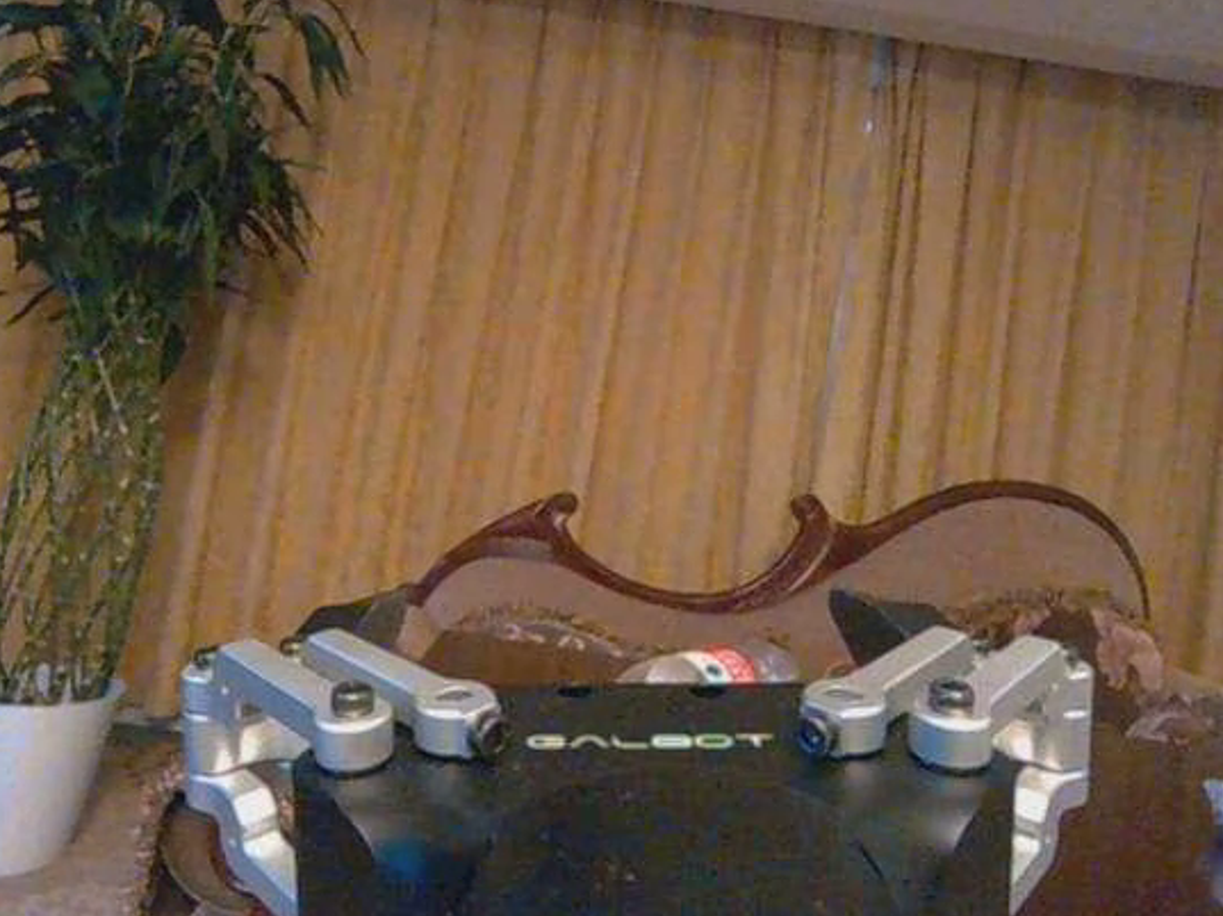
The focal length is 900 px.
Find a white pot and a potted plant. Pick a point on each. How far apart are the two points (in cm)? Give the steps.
White pot: pixel (17, 762), depth ≈ 174.5 cm
Potted plant: pixel (119, 131), depth ≈ 176.5 cm
Difference in the image plane ≈ 126.2 cm
Depth difference = 176.5 - 174.5 = 2.0 cm
Total distance = sqrt(difference in the image plane^2 + depth difference^2) = sqrt(126.2^2 + 2.0^2) = 126.2 cm
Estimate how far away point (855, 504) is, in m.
2.557
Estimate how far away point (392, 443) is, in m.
2.567
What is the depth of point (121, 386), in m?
1.907
